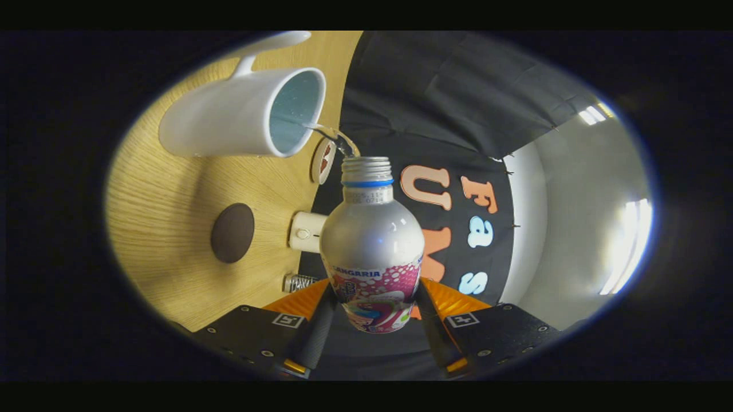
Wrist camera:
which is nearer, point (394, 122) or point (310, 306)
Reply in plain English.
Looks like point (310, 306).
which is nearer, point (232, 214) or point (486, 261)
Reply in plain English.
Looks like point (232, 214).
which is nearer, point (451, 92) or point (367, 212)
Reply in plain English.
Looks like point (367, 212).
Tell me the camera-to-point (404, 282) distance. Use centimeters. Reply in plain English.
Depth: 10.5 cm.
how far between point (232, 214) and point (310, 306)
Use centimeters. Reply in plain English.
Roughly 21.1 cm.
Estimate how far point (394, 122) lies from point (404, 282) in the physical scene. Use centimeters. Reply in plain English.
Best guess: 92.6 cm.
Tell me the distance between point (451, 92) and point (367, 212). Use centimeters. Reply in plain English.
Somewhere around 85.4 cm.
